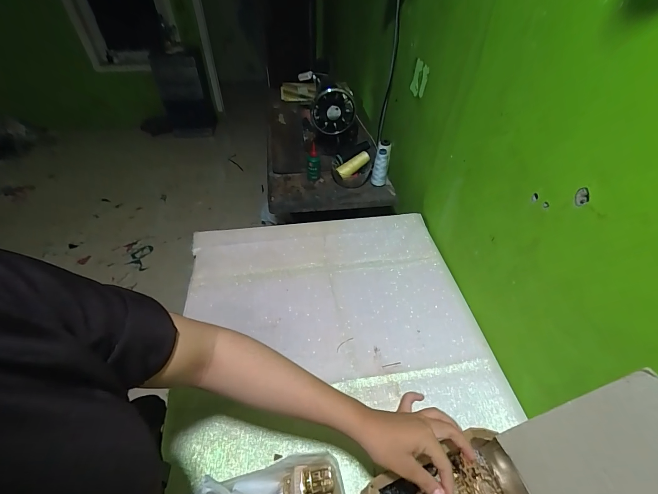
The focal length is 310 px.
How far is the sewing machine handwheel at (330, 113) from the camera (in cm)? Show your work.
Opposite edges: (334, 87), (334, 135)
Actual size ≈ 14.8 cm
Size in the image = 135 - 87 = 48 px
Distance = focal length · actual size / size in the image = 310 · 14.8 / 48 = 95.6 cm
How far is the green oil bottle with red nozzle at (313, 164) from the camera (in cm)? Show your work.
Opposite edges: (314, 142), (313, 181)
Actual size ≈ 12.3 cm
Size in the image = √((314 - 313)² + (181 - 142)²) = 39 px
Distance = focal length · actual size / size in the image = 310 · 12.3 / 39 = 97.8 cm
